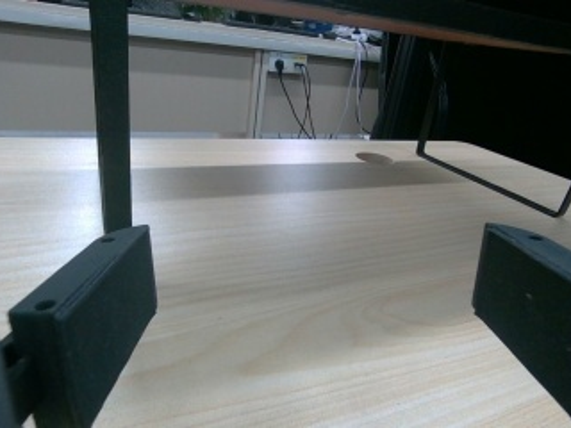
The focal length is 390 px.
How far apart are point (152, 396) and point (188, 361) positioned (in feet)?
0.077

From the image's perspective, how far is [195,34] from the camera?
134.8 centimetres

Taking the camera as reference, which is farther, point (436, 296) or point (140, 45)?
point (140, 45)

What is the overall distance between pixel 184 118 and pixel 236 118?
20.9cm

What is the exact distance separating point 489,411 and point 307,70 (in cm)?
156.6

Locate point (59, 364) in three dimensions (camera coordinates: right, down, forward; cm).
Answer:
(-3.7, 2.4, 6.2)

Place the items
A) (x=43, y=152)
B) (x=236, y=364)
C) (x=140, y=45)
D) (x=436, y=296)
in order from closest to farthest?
(x=236, y=364)
(x=436, y=296)
(x=43, y=152)
(x=140, y=45)

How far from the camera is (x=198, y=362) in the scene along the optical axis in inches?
7.07

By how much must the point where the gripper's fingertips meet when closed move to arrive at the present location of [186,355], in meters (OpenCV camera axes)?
(-0.056, 0.059, 0.069)

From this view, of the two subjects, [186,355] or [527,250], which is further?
[186,355]

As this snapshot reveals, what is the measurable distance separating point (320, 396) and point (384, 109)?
1618 millimetres

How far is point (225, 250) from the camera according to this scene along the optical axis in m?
0.272

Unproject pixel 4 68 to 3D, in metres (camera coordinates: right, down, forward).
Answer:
(-0.894, -0.463, 1.219)

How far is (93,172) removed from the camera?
36.4cm

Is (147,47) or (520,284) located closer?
(520,284)

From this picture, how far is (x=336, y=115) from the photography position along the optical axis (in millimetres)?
1750

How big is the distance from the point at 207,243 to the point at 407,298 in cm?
14.2

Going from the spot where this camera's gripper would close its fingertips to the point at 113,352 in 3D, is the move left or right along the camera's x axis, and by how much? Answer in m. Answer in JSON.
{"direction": "left", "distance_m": 0.043}

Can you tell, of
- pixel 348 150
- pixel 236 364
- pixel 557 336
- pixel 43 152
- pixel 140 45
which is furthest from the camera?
pixel 140 45

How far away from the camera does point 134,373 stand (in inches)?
6.64

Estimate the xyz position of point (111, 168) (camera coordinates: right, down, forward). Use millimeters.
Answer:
(-78, -21, 174)

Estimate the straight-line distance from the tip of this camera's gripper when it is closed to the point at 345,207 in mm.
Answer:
268

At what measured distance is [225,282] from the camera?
0.784ft

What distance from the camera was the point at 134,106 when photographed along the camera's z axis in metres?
1.411

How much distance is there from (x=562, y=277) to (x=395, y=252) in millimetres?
237

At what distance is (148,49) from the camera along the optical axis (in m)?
1.341

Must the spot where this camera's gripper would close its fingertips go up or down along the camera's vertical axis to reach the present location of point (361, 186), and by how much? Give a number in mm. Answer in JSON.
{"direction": "up", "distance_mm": 39}
